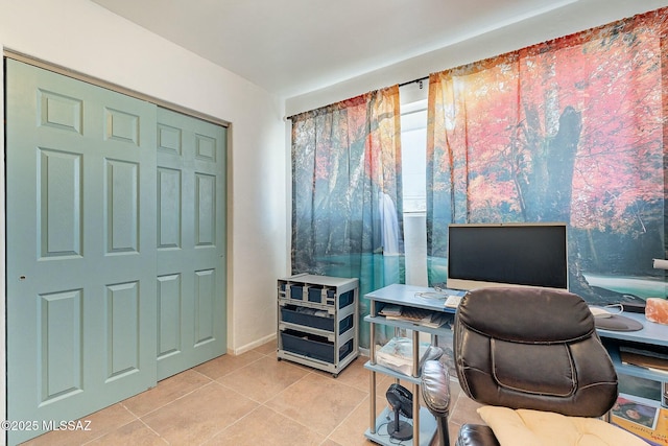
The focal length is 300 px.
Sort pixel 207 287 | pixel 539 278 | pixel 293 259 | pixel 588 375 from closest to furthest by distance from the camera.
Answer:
pixel 588 375 < pixel 539 278 < pixel 207 287 < pixel 293 259

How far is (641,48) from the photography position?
1647 mm

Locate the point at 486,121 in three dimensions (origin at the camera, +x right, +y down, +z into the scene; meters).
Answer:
(1.08, -0.71, 2.09)

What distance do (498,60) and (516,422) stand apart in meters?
2.15

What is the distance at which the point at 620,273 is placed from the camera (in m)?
1.70

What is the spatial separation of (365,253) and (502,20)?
199 cm

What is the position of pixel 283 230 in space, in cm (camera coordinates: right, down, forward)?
(-57, 8, 335)

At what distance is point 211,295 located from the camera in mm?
2703

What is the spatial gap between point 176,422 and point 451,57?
10.4 feet

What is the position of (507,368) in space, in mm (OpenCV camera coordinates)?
(702, 586, 1200)

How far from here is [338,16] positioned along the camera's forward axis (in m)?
2.00

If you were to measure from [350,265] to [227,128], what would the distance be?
5.75ft

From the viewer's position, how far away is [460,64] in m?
2.26

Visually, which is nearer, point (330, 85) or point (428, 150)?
point (428, 150)

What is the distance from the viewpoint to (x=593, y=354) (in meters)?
1.14

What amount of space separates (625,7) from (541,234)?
1.44m

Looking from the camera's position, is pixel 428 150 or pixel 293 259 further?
pixel 293 259

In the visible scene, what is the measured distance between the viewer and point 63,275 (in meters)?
1.82

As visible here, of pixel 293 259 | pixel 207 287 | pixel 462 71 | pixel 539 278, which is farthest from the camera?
pixel 293 259

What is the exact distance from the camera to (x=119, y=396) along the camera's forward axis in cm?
206

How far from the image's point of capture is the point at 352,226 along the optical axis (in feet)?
9.18

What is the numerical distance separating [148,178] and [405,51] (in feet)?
7.37

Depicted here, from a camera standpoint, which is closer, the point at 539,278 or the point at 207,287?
the point at 539,278
